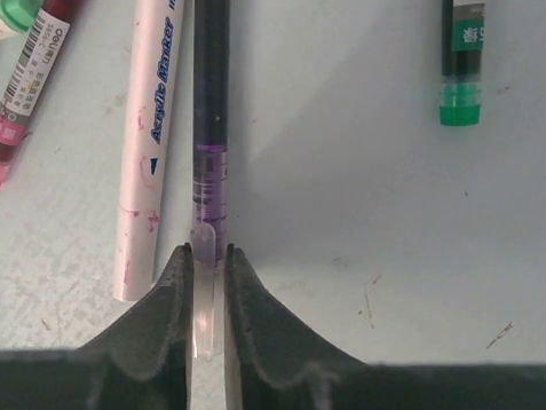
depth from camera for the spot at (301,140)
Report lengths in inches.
5.5
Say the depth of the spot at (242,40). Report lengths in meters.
0.133
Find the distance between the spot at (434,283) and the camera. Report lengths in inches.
5.9
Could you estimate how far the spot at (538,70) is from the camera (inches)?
5.2
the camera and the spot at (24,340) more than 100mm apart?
yes
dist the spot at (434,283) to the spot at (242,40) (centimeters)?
8.9
